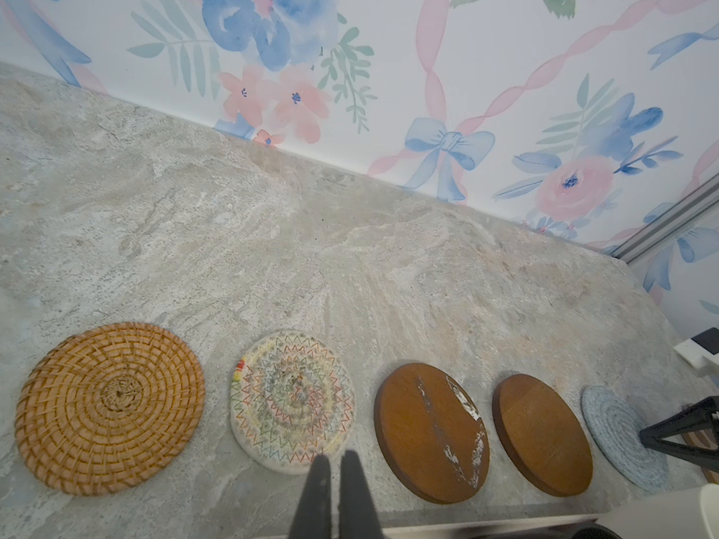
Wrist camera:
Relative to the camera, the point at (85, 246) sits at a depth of 267 millimeters.
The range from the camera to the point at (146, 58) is 391 millimeters.
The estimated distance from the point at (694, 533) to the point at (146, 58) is 635 millimeters.
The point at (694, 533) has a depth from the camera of 237 millimeters.
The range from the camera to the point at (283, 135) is 485 millimeters.
